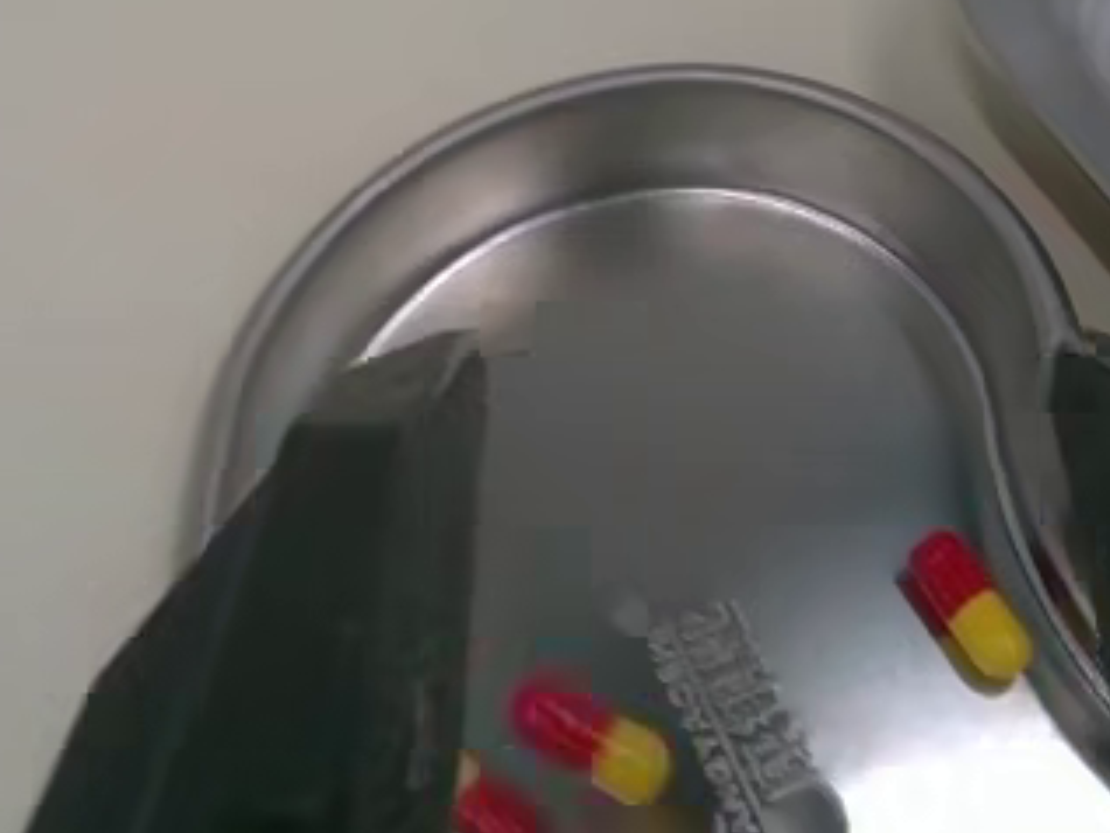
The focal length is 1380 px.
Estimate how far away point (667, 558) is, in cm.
17.6
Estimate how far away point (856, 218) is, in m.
0.197
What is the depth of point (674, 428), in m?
0.186
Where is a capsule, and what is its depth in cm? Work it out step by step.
Location: (565, 726)
Opposite edges: (512, 699), (666, 781)
Apparent size = sqrt((666 - 512)**2 + (781 - 699)**2) = 174 px
True size ~ 2.1 cm
Depth = focal length * true size / apparent size = 1380 * 2.1 / 174 = 16.7 cm
